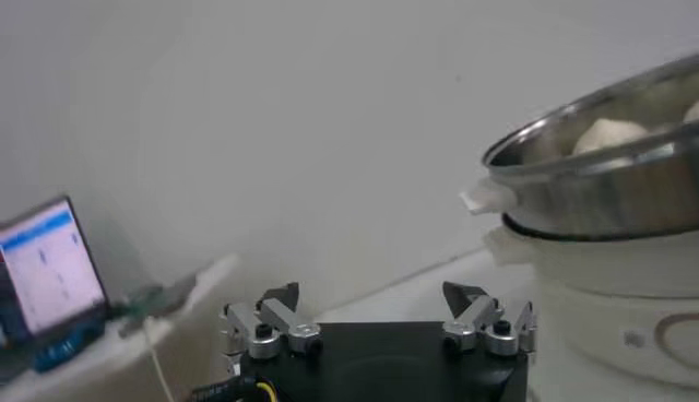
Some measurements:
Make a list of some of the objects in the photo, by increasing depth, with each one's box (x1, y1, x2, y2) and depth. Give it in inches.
metal steamer pot: [462, 55, 699, 241]; 9.5 in
white electric cooker: [462, 55, 699, 388]; 10.3 in
black laptop: [0, 196, 107, 386]; 28.1 in

